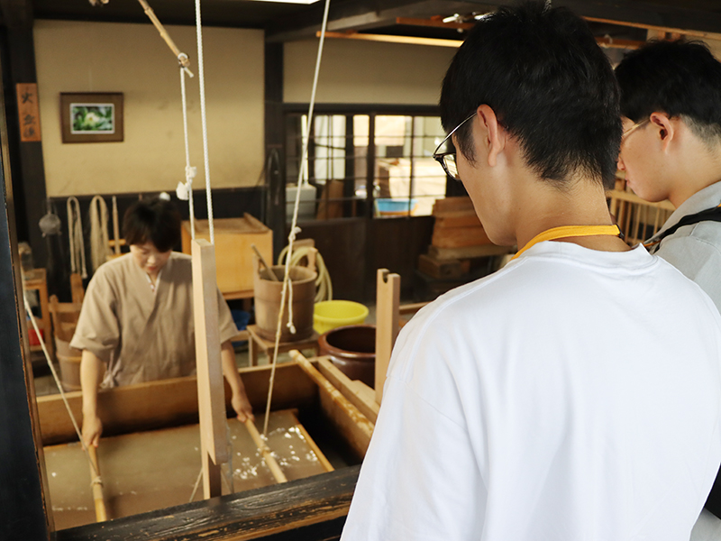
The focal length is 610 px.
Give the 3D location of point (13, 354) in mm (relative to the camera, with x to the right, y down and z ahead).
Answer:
(-552, 134, 968)

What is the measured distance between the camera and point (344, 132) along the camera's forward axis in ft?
22.1

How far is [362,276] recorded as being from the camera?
7.12m

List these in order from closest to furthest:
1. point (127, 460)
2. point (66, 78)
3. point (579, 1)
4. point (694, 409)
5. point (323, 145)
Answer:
1. point (694, 409)
2. point (127, 460)
3. point (579, 1)
4. point (66, 78)
5. point (323, 145)

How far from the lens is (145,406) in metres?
2.42

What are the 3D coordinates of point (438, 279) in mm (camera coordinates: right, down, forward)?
(905, 99, 7055)

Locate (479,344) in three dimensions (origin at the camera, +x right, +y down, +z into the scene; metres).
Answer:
(0.14, 0.09, 0.70)

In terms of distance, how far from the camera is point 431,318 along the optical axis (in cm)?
73

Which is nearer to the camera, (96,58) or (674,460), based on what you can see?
(674,460)

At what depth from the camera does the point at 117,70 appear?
550 centimetres

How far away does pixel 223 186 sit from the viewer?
20.3 ft

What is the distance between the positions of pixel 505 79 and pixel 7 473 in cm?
99

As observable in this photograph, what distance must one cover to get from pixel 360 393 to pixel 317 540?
1068 mm

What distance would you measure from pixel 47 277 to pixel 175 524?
493 cm

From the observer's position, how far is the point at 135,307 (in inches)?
107

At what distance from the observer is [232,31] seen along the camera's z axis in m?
5.90

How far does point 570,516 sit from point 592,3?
8.72 ft

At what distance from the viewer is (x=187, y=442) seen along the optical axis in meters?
2.37

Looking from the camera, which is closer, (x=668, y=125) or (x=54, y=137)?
(x=668, y=125)

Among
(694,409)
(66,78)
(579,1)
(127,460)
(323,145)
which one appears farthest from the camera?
(323,145)

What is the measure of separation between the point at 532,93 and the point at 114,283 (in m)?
2.33

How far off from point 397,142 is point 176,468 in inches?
215

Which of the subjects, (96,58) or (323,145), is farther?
(323,145)
